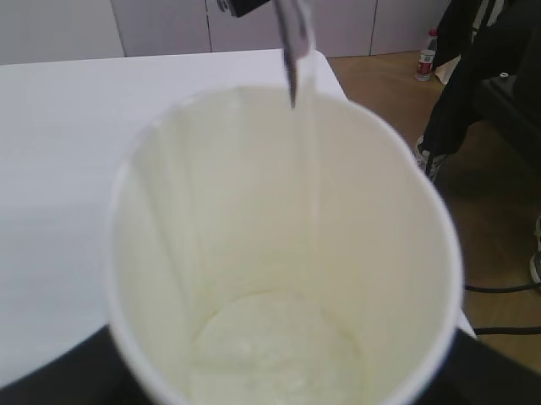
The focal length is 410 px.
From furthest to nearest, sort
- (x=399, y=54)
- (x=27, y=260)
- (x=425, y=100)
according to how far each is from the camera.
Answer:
(x=399, y=54)
(x=425, y=100)
(x=27, y=260)

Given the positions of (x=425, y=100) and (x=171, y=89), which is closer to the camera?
(x=171, y=89)

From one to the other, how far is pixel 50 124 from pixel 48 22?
2.789 feet

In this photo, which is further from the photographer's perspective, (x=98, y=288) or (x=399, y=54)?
(x=399, y=54)

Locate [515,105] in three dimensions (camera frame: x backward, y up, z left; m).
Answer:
(-0.310, 0.061, -0.181)

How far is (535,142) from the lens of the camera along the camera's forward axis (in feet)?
0.926

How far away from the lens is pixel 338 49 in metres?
1.871

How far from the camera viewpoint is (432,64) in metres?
1.774

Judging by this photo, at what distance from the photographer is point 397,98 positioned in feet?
5.618

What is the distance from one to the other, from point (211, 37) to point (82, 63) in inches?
50.52

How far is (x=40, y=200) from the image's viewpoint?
1.007 feet

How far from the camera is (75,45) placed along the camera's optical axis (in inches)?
46.29

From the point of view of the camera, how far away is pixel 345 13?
176.7cm

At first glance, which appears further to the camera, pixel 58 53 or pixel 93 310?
pixel 58 53

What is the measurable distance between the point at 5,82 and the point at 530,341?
42.90 inches

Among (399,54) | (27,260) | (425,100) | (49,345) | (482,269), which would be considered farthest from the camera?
(399,54)

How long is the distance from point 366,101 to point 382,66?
1.078 feet

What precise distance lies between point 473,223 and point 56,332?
3.954ft

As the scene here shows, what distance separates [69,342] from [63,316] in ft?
0.058

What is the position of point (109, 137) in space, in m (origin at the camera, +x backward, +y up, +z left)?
(-0.367, 0.046, 0.141)

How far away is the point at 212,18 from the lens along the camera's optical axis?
162.8 cm

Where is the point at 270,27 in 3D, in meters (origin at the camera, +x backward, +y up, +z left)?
(-1.707, 0.661, -0.001)

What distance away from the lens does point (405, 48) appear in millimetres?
1942
